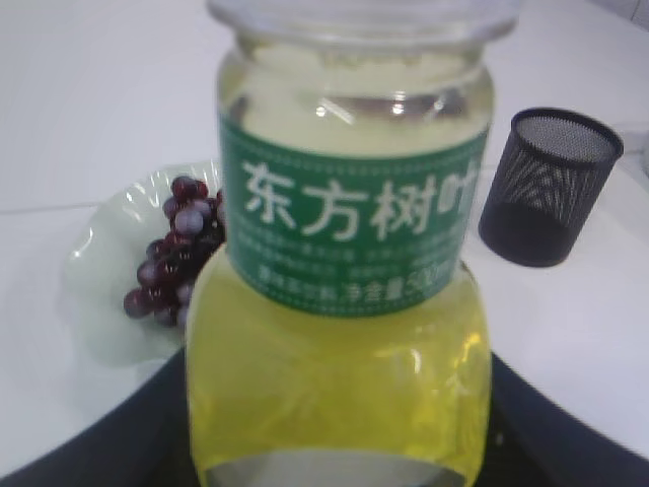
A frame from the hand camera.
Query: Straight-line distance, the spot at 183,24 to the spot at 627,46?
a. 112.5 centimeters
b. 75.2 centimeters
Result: b.
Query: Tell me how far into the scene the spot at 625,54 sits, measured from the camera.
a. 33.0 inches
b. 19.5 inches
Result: a.
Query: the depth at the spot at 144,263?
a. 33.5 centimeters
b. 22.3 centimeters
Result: a.
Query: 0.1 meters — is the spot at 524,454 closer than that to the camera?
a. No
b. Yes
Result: b.
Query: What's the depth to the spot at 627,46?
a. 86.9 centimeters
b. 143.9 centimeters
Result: a.
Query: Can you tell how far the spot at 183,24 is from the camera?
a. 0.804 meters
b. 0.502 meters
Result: a.
